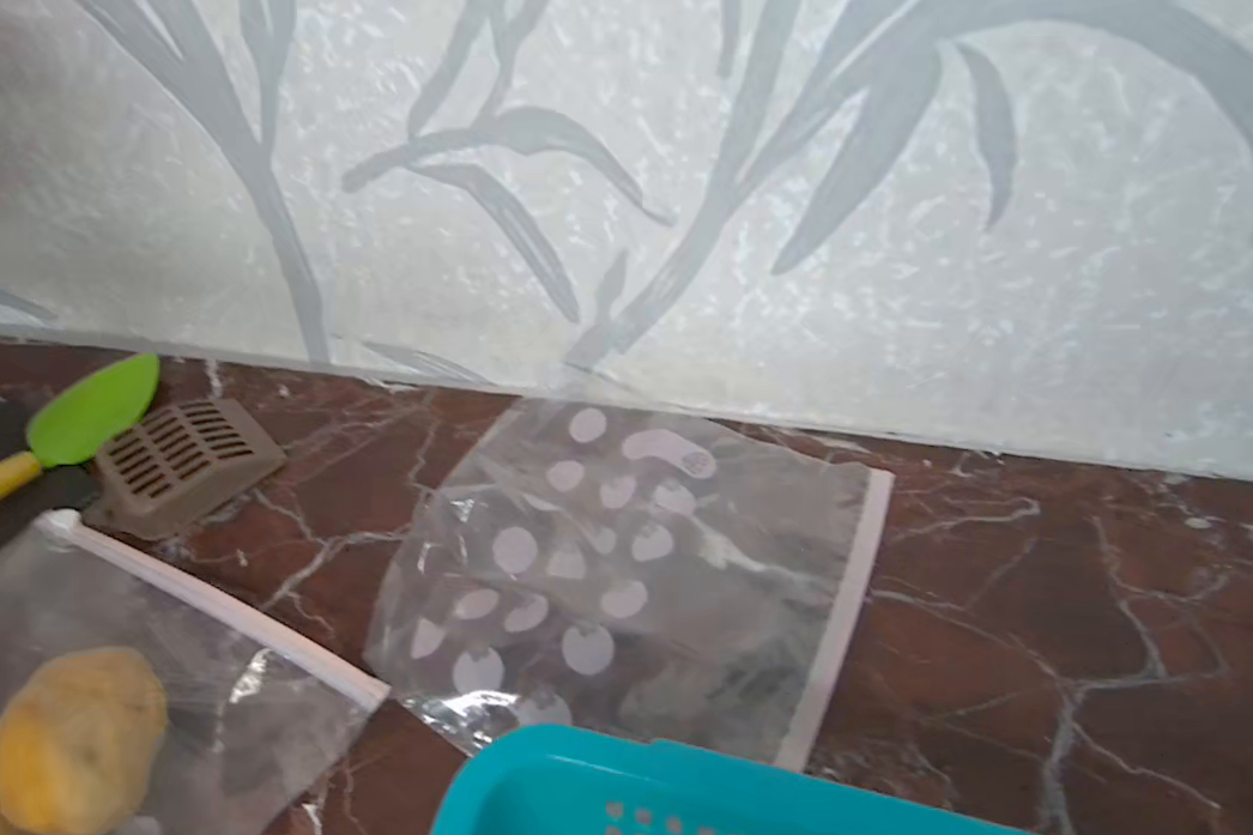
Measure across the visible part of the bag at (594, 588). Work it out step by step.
Actual span ≈ 23.6 cm
Endpoints: (406, 541), (844, 651)
Span in the image = √((844 − 406)² + (651 − 541)²) = 452 px
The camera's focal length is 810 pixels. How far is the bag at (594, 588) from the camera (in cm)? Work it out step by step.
Depth = focal length × actual span ÷ span in the image = 810 × 23.6 ÷ 452 = 42.3 cm
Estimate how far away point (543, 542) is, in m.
0.462
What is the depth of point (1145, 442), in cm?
49.6
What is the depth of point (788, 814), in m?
0.260
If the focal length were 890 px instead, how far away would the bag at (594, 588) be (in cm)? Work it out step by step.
Depth = focal length × actual span ÷ span in the image = 890 × 23.6 ÷ 452 = 46.5 cm
